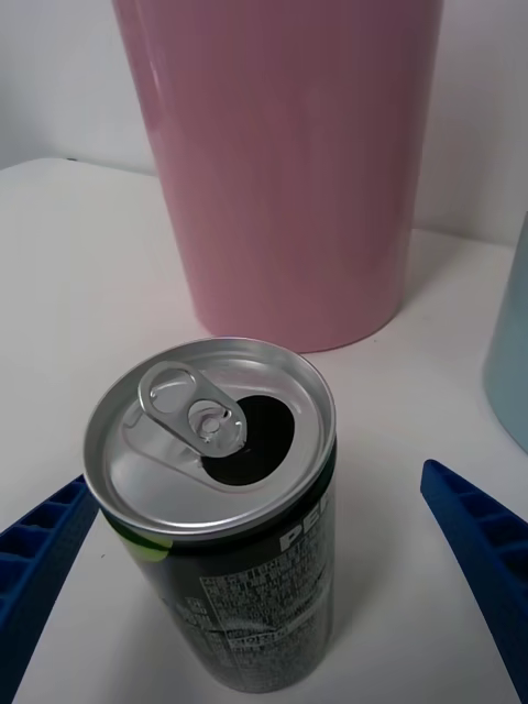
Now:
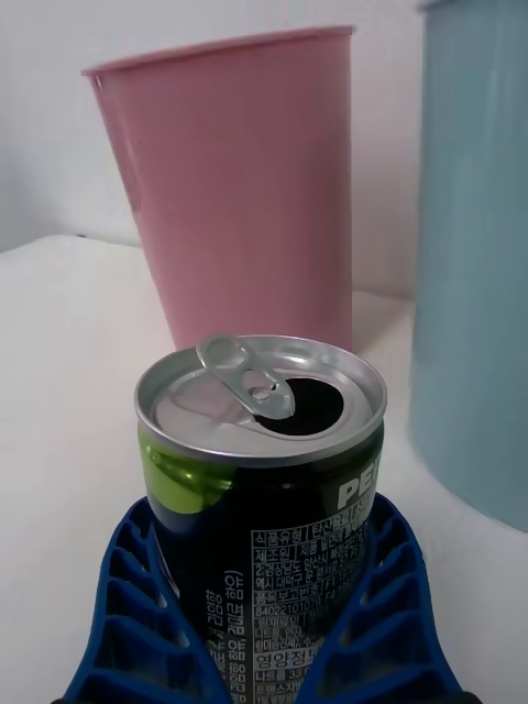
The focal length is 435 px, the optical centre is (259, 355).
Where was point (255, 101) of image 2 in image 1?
out of view
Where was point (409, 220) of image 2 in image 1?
[480, 137]
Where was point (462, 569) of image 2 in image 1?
out of view
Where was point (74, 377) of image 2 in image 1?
[63, 318]
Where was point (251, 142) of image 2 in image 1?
out of view
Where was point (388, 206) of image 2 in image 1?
[455, 118]
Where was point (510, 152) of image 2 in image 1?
out of view
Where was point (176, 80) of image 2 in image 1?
out of view
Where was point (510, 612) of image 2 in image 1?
out of view
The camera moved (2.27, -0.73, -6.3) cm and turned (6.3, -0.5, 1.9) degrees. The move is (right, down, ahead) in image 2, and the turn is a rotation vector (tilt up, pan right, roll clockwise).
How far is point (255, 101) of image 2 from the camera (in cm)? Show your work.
Match in image 1: out of view, so can't triangulate
Depth by eye ≈ 21.3 cm
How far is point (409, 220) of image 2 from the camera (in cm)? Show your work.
Match in image 1: (480, 137)
Lens distortion: small
With the camera's turn undone = (480, 137) rotated by (-6.3, 0.5, -1.9) degrees = (468, 186)
Parallax in x = 468 - 409 = 59 px
Pixels from centre = 468 - 259 = 209 px
Depth = (focal length · move right - pixels from centre · move ahead) / parallax = (435 · 2.27 - 209 · (-6.3)) / 59 = (987.45 - (-1316.7)) / 59 = 2304.15 / 59 = 39.1 cm
